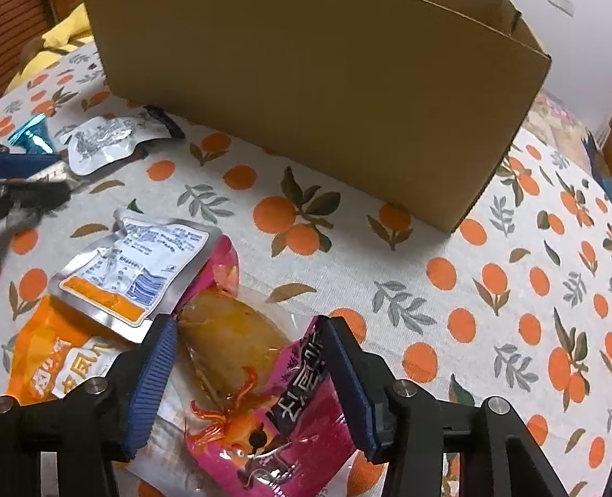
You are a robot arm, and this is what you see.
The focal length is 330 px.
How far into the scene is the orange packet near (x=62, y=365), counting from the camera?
107 mm
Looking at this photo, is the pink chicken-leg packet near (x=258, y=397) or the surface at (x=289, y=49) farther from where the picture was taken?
the surface at (x=289, y=49)
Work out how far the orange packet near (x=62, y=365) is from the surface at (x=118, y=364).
59 mm
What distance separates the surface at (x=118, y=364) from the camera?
79 mm
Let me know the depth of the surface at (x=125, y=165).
198 mm
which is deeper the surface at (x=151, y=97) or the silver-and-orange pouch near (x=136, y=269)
the surface at (x=151, y=97)
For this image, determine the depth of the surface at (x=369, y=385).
82 mm
